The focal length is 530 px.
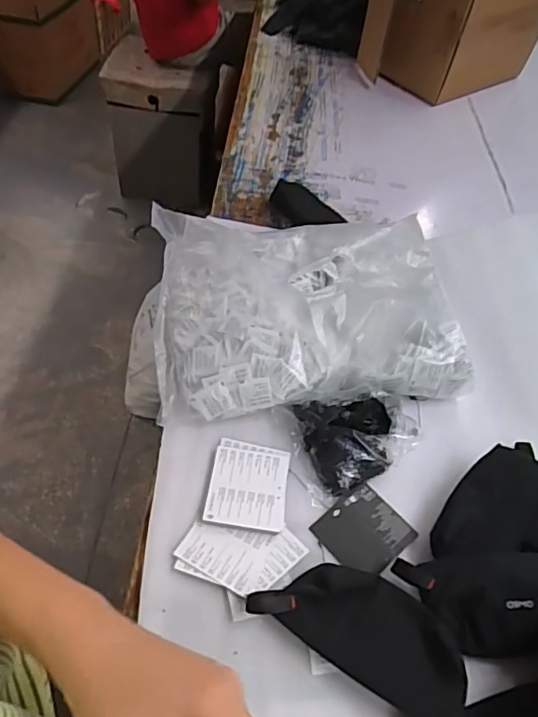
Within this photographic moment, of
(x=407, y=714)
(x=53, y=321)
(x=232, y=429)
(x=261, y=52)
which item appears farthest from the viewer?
(x=53, y=321)

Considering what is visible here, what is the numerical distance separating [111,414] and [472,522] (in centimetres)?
121.8

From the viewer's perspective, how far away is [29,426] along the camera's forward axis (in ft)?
4.895

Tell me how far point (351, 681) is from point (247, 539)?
17.4 cm

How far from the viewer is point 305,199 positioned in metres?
1.067

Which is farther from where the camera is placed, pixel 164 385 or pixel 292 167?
pixel 292 167

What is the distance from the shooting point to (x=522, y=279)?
2.876 feet

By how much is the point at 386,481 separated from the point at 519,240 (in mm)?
505

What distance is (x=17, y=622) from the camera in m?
0.268

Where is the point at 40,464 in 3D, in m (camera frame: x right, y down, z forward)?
(-0.615, 0.287, 1.417)

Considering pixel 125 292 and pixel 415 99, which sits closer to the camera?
pixel 415 99

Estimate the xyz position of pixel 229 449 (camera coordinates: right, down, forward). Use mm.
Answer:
(-50, 115, 668)

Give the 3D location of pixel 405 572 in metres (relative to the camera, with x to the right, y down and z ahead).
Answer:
(0.147, 0.230, 0.566)

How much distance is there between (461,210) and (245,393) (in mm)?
733

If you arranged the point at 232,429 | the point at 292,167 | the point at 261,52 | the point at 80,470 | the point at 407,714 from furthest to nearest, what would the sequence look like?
the point at 261,52 → the point at 80,470 → the point at 292,167 → the point at 232,429 → the point at 407,714

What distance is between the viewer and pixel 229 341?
70.8 centimetres

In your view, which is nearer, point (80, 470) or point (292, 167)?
point (292, 167)

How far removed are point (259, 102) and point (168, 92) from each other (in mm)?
963

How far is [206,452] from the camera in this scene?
663mm

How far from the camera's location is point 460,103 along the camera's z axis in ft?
5.171

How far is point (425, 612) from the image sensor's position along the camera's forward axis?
20.75 inches

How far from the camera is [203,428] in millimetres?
685

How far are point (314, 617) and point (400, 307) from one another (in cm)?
40.0
